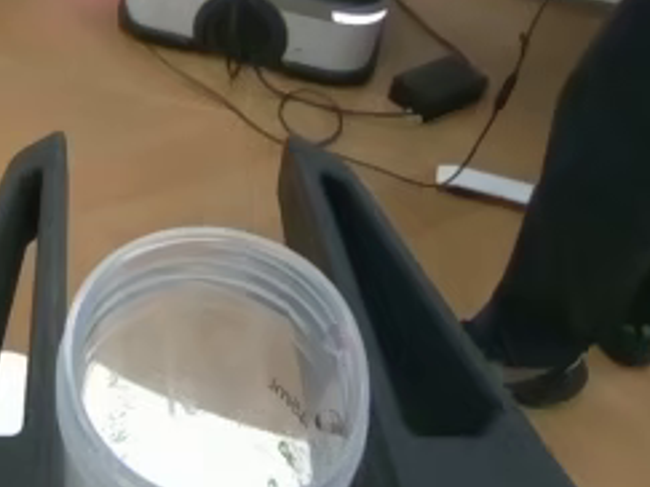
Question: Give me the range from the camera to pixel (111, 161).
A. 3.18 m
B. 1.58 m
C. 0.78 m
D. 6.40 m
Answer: B

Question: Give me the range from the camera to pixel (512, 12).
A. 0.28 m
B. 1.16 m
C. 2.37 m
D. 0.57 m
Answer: C

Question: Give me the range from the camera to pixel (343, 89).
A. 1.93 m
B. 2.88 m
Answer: A

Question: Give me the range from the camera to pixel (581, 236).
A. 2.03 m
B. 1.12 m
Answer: B

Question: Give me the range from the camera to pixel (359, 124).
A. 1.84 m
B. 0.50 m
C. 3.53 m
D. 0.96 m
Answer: A

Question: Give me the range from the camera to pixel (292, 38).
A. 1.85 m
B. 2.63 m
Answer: A

